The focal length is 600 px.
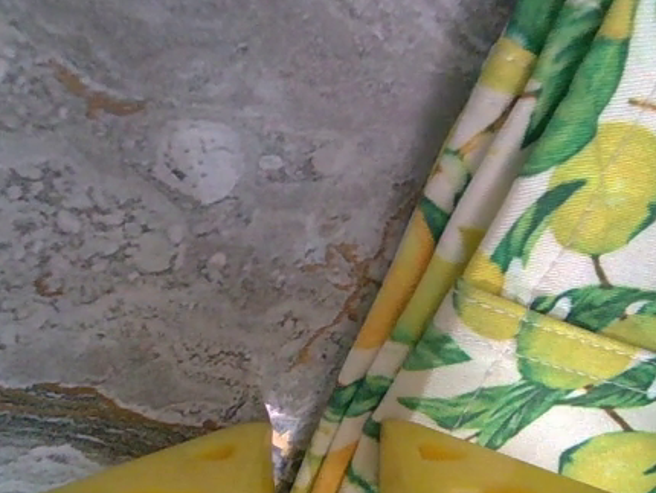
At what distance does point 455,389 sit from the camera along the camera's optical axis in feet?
0.29

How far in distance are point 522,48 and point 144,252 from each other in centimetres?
5.4

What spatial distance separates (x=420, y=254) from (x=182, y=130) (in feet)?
0.12

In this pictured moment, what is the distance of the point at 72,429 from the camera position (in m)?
0.08

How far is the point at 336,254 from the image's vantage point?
8.2cm

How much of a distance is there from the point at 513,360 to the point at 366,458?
27mm

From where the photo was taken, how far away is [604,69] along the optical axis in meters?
0.07

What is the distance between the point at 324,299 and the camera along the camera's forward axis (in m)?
0.09

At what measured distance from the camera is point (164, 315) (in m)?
0.08

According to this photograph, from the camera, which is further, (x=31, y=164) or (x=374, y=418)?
(x=374, y=418)

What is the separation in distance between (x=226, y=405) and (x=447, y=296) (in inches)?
1.39

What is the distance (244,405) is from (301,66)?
0.159 ft

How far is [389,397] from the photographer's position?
8.8 cm

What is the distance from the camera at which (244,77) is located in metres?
0.07

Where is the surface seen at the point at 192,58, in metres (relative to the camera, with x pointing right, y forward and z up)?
(-0.015, 0.067, 0.021)

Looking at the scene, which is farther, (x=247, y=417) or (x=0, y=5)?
(x=247, y=417)

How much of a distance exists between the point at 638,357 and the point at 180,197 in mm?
76

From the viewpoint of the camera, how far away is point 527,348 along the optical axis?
0.09 metres

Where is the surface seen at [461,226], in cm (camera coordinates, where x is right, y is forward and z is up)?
(1.8, 8.0, 0.3)

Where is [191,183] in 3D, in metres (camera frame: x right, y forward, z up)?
(-0.017, 0.072, 0.008)
